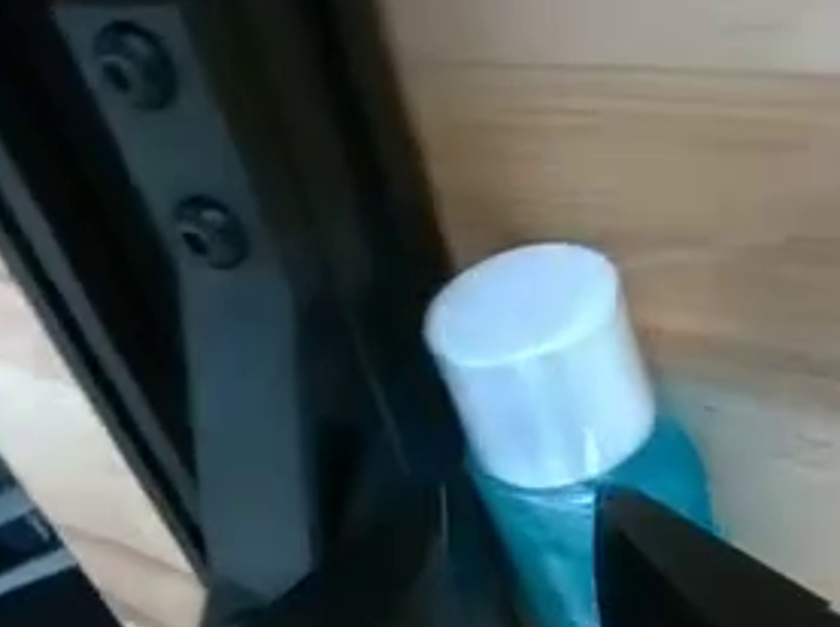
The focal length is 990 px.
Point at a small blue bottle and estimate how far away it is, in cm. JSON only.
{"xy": [532, 340], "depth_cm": 10.9}
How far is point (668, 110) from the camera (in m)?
0.099
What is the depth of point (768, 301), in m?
0.108
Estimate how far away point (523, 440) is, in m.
0.113
